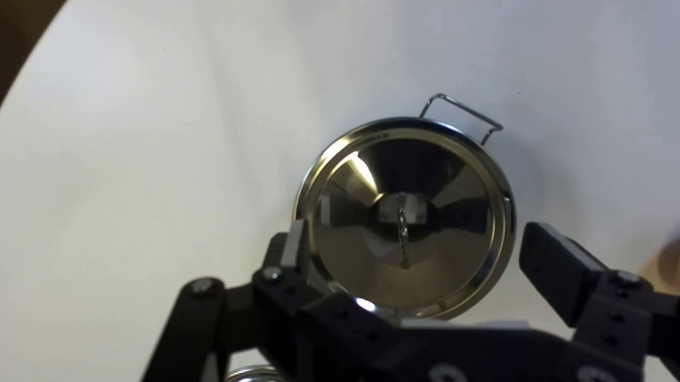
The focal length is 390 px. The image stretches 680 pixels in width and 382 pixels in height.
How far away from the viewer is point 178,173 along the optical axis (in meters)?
0.219

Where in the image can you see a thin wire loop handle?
[402, 234]

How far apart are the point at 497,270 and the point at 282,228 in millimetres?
114

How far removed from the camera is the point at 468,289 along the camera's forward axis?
17.8 cm

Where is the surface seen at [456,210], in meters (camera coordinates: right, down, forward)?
(0.050, 0.008, 0.172)

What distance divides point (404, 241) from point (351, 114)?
7.3cm

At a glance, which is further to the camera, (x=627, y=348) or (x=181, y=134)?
(x=181, y=134)

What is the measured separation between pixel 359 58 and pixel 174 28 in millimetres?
97

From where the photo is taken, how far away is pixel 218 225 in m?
0.224

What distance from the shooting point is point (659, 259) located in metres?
0.206

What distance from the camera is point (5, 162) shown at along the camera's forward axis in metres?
0.226

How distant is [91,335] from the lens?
0.248 m

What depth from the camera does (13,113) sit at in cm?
21.9

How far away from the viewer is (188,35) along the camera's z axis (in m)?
0.202

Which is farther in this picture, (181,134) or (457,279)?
(181,134)

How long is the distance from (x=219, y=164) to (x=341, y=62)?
8.6cm

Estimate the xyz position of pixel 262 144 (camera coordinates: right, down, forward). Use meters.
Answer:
(-0.043, -0.026, 0.211)

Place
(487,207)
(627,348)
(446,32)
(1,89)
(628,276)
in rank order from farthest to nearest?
(1,89) → (446,32) → (487,207) → (628,276) → (627,348)
